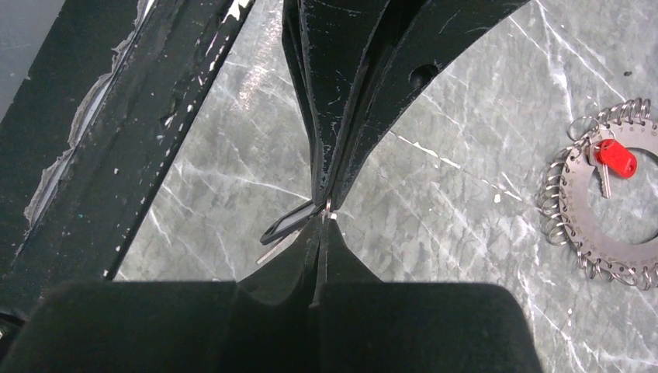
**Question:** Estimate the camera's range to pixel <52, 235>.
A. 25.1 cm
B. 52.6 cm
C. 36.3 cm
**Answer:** A

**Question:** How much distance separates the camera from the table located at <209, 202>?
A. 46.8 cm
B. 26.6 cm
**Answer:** B

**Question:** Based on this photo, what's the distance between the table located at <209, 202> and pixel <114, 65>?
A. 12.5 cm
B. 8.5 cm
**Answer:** A

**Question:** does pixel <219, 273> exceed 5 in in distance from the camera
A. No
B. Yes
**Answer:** B

